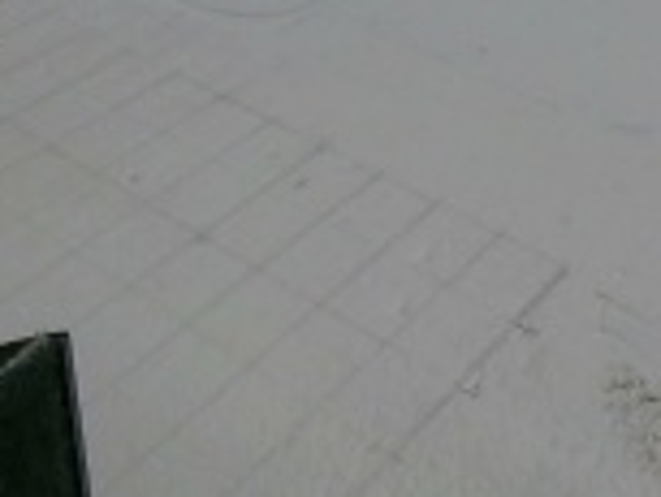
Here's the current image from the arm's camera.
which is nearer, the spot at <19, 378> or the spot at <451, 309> The spot at <19, 378>
